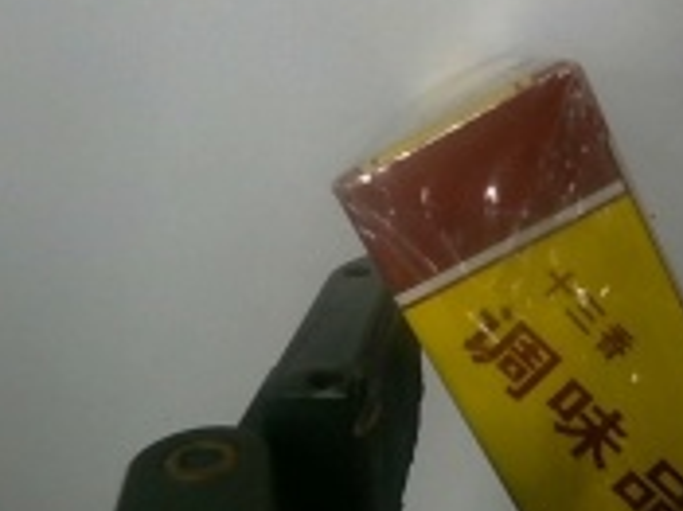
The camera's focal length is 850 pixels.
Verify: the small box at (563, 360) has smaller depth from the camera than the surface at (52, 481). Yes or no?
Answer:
Yes.
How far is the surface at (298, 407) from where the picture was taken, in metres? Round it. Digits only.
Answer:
0.08
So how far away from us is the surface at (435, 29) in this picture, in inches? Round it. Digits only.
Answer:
7
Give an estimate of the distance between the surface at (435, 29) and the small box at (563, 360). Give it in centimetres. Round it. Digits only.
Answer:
11
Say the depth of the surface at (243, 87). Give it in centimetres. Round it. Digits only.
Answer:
19
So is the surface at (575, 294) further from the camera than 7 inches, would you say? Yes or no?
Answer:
No.
